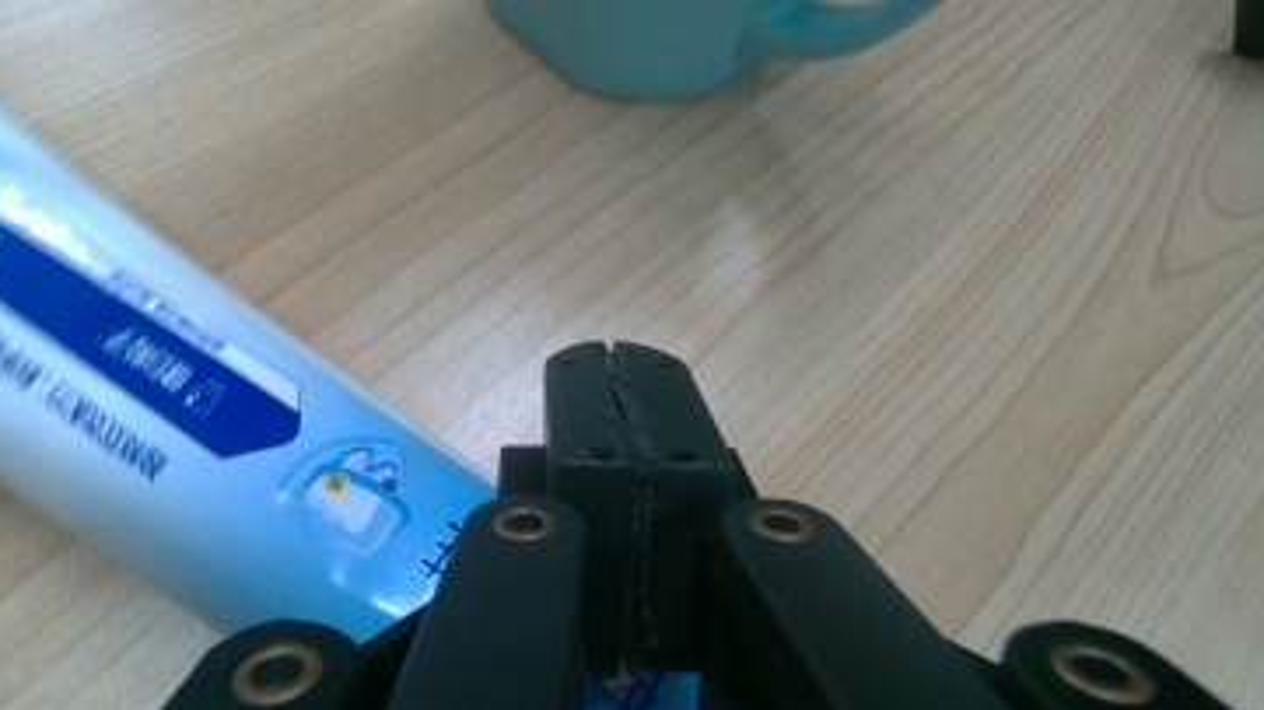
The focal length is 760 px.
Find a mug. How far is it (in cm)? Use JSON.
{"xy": [646, 50], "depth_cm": 16.0}
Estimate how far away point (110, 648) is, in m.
0.12
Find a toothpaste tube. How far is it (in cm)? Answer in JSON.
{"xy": [22, 323], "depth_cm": 10.8}
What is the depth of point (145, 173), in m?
0.15
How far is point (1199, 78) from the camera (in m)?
0.20
